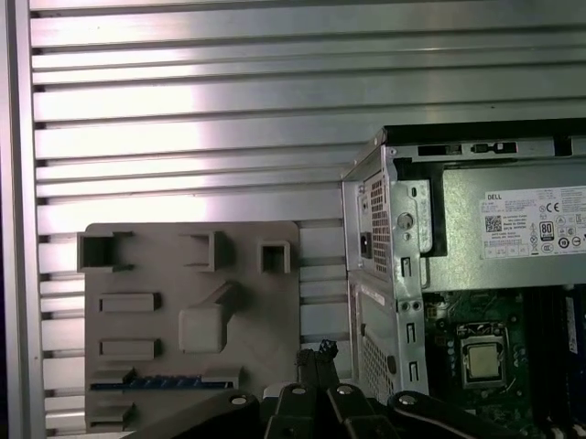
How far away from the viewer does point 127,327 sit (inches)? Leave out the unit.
14.4
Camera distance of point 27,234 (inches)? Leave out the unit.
14.7
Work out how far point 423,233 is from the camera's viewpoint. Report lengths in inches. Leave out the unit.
8.3
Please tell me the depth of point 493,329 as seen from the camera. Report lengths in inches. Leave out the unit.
14.2
